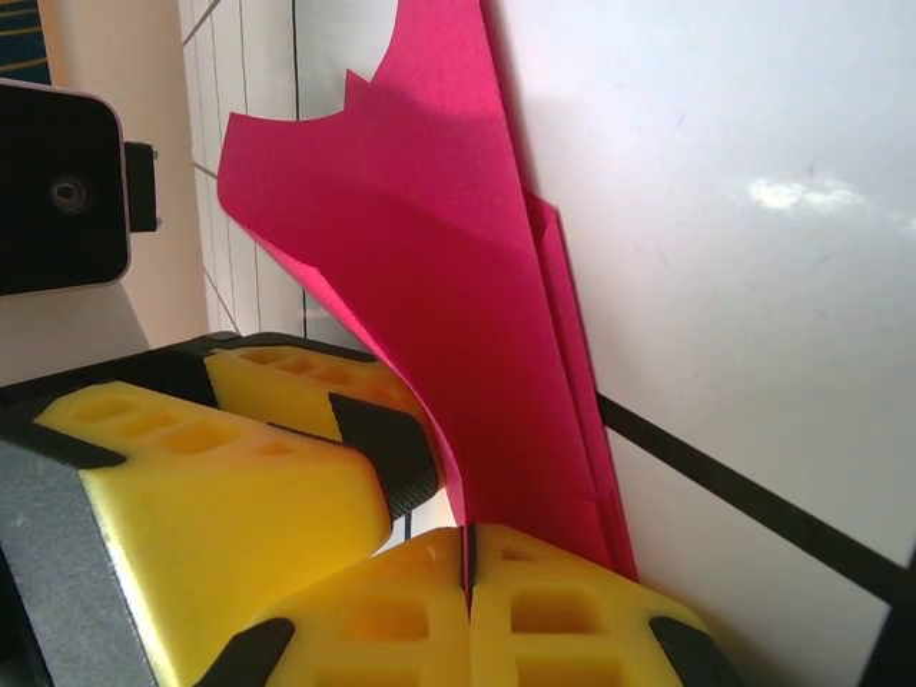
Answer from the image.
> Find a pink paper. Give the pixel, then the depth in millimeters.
(x=431, y=286), 104 mm
